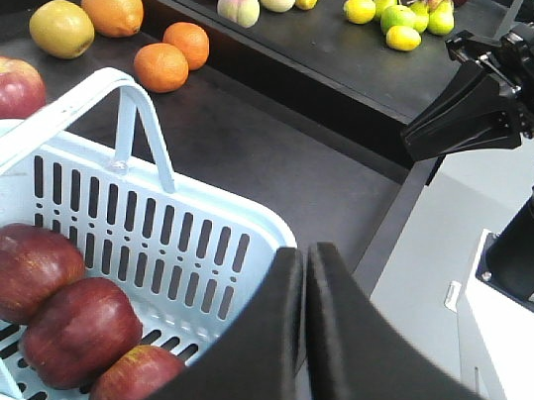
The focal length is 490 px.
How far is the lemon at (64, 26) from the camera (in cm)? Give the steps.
True size: about 8.0 cm
Endpoints: (42, 49), (82, 9)
Size in pixels = sqrt((82 - 42)^2 + (49 - 9)^2) = 57 px
Distance = focal length * true size / size in pixels = 490 * 8.0 / 57 = 68.8 cm
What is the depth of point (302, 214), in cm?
63.3
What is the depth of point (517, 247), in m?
0.470
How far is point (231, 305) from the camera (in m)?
0.448
